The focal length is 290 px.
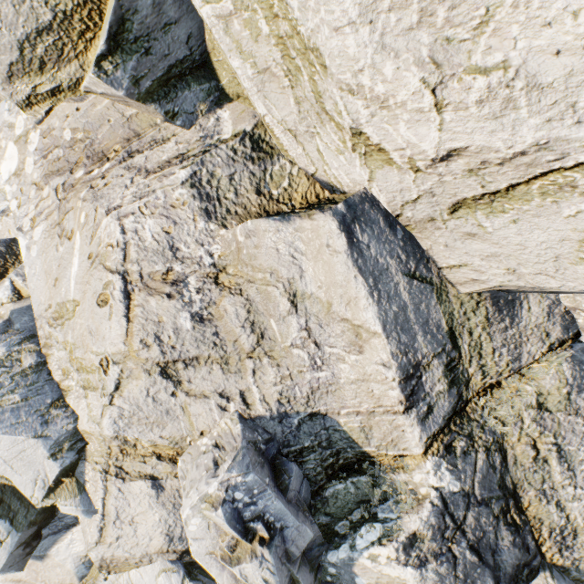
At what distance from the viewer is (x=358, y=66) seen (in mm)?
3832

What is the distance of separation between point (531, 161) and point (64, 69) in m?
9.52

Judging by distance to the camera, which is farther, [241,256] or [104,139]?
[104,139]

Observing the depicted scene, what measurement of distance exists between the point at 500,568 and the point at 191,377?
27.4 feet

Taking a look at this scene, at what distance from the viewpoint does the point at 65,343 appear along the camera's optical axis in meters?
7.34

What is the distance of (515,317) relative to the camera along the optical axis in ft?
20.6

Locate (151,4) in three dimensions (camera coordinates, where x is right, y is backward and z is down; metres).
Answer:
(-2.45, -5.11, -5.04)

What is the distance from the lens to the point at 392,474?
6410 mm

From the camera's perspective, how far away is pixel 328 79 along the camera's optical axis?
419 centimetres

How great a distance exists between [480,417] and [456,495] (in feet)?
5.68

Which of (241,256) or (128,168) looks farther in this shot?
(128,168)

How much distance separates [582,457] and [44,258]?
14000 millimetres

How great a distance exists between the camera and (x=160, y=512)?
6.94 meters

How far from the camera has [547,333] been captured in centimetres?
638

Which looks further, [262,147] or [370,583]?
[370,583]

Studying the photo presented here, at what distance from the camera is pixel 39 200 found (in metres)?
7.68

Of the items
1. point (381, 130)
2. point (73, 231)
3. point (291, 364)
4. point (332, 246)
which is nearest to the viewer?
point (381, 130)

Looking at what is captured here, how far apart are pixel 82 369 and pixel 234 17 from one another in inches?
311

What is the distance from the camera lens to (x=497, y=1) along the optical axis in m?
3.08

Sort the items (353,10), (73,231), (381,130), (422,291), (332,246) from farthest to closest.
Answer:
(73,231), (422,291), (332,246), (381,130), (353,10)

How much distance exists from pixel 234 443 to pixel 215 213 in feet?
15.8

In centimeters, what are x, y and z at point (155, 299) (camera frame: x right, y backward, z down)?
(-302, -646, 17)

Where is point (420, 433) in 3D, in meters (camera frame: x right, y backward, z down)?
(2.64, -6.00, 2.92)
